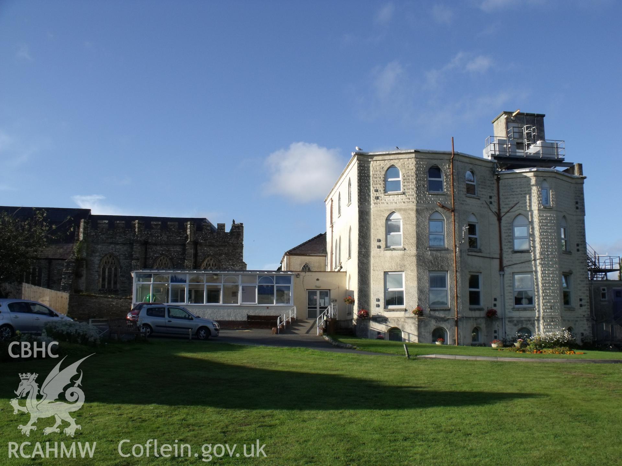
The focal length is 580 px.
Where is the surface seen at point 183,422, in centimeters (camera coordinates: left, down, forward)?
(186, 277, 849)

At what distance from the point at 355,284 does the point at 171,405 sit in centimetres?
2017

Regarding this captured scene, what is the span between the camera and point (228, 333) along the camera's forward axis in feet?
92.9

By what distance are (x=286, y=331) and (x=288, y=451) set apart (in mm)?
21901

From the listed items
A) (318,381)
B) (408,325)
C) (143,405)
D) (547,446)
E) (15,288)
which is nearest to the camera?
(547,446)

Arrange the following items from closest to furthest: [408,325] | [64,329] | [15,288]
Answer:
[64,329]
[408,325]
[15,288]

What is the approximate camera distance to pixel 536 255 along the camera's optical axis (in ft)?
95.9

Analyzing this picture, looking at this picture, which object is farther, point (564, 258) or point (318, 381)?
point (564, 258)

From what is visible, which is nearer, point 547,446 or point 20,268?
point 547,446

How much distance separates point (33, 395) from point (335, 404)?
5065mm

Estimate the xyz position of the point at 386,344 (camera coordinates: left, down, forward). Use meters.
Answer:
(-2.93, 4.35, 22.64)

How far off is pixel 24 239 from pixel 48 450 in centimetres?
2491

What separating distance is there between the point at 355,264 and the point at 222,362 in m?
14.7

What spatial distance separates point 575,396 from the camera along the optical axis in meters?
11.5

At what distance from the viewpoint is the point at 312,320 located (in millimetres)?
32812

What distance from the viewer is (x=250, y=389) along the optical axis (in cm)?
1128

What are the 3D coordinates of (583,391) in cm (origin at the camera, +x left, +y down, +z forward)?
(-571, 333, 1221)

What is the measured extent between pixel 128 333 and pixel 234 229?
27543mm

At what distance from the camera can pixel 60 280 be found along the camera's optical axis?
47.1m

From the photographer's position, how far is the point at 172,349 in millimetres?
18703

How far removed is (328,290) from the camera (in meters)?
33.8

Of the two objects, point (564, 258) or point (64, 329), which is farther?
point (564, 258)

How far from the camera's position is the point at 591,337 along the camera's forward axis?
29.8m
